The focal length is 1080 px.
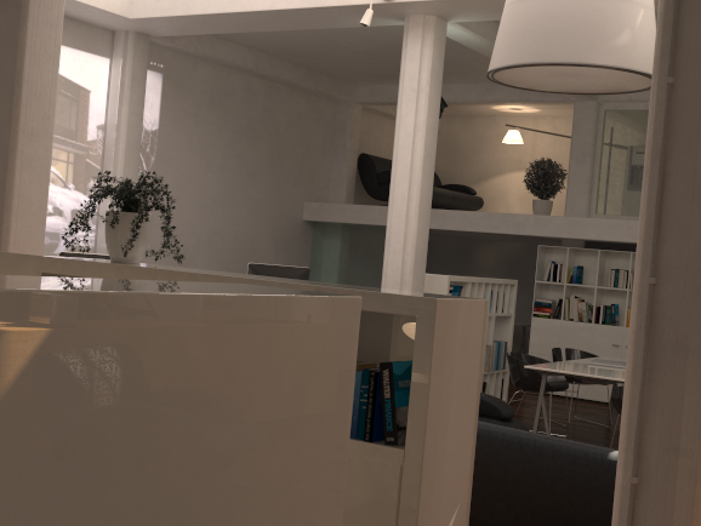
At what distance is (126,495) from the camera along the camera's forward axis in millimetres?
2863

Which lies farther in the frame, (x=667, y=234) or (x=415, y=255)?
(x=415, y=255)

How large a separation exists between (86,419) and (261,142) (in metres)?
16.4

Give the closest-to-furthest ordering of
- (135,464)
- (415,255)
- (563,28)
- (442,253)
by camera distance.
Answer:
(135,464) < (563,28) < (415,255) < (442,253)

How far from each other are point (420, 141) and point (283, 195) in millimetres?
6964

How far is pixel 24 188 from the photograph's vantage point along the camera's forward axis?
7542mm

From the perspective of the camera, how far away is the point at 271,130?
1910cm

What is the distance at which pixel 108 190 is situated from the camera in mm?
5762

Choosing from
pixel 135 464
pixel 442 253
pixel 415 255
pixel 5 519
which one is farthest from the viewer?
pixel 442 253

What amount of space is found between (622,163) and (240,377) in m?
16.0

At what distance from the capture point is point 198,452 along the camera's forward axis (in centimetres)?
312

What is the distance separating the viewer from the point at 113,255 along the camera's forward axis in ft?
18.4

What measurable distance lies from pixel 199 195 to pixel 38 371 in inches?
594

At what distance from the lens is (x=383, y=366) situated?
4586 mm

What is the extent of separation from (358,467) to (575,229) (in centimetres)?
1358

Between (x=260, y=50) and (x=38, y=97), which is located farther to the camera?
(x=260, y=50)

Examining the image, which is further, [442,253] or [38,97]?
[442,253]

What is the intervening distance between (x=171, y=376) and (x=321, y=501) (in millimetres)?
1014

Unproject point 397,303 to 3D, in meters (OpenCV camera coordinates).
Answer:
(0.19, 0.17, 4.54)

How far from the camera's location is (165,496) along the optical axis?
3.01 metres

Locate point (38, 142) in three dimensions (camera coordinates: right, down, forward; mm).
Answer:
(-2249, -870, 7620)

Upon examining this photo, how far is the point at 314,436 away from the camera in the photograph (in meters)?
3.69

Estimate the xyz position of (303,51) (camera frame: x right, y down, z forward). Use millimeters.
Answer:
(-772, -3483, 17675)
